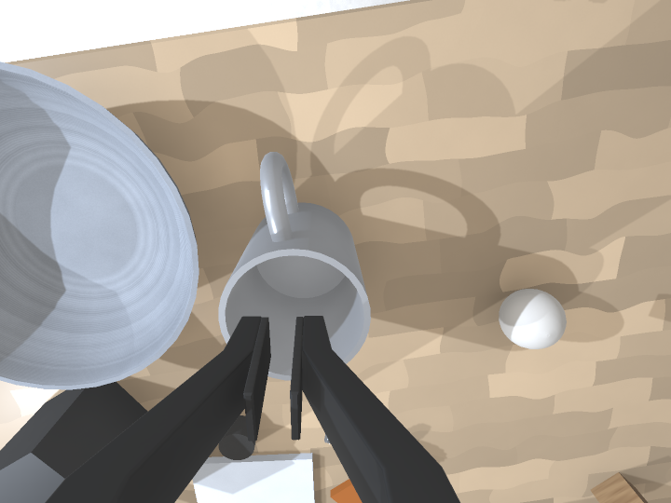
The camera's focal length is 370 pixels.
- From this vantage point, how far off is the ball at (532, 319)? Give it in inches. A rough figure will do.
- I'd estimate 9 in.
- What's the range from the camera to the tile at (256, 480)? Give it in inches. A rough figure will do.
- Roughly 12 in from the viewpoint.
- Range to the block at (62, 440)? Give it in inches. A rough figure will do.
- The block at (62, 440) sits about 9 in away.
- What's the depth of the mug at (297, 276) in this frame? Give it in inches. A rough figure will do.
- It's 10 in away.
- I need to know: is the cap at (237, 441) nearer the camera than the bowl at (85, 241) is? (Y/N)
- N.
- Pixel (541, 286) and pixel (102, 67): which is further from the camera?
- That's pixel (541, 286).
